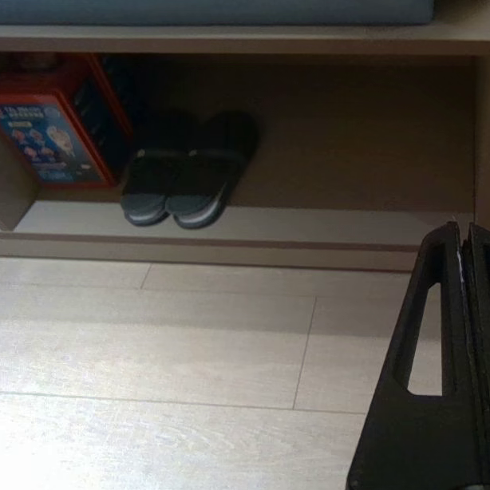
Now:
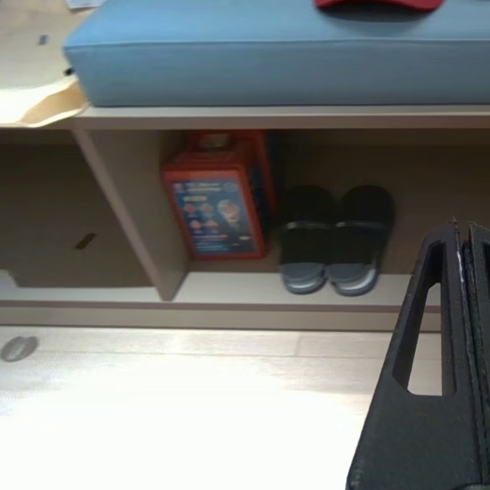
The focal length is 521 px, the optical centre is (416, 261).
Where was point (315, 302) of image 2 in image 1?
[156, 235]
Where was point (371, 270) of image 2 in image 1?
[214, 201]
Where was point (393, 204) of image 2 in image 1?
[257, 131]
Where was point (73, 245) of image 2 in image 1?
out of view
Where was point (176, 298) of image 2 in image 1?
[18, 228]
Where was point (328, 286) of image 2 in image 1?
[169, 218]
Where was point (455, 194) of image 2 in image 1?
[328, 120]
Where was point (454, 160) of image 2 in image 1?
[338, 81]
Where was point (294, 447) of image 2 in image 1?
[119, 379]
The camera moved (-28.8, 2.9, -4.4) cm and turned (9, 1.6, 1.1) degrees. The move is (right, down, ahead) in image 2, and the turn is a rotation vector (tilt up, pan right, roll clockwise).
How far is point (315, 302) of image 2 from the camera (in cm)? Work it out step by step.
Same point in image 1: (156, 235)
Lens distortion: small
Without the rotation = (156, 235) rotated by (-9, -1.6, -1.1) degrees = (136, 323)
Parallax in x = 136 − 315 = -179 px
Pixels from centre = 136 − 416 = -280 px
Depth = (focal length × move right − pixels from centre × move ahead) / parallax = (521 × (-28.8) − (-280) × (-4.4)) / (-179) = (-15004.8 − 1232) / (-179) = -16236.8 / (-179) = 90.7 cm
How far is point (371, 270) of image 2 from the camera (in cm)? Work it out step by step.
Same point in image 1: (214, 201)
Lens distortion: small
Without the rotation = (214, 201) rotated by (-9, -1.6, -1.1) degrees = (198, 287)
Parallax in x = 198 − 371 = -173 px
Pixels from centre = 198 − 416 = -218 px
Depth = (focal length × move right − pixels from centre × move ahead) / parallax = (521 × (-28.8) − (-218) × (-4.4)) / (-173) = (-15004.8 − 959.2) / (-173) = -15964 / (-173) = 92.3 cm
